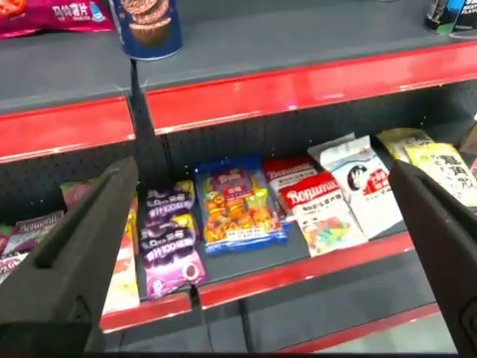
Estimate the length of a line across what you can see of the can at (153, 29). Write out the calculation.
Actual size ≈ 6.1 cm
Edge pixels: (118, 29), (180, 29)
Size in pixels = 180 - 118 = 62 px
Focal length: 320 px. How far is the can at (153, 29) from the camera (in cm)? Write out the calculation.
Depth = focal length × actual size / size in pixels = 320 × 6.1 / 62 = 31.5 cm
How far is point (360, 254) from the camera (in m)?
0.65
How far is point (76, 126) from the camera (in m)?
0.28
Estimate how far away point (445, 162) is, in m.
0.77
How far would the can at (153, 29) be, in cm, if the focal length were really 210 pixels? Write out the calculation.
Depth = focal length × actual size / size in pixels = 210 × 6.1 / 62 = 20.7 cm
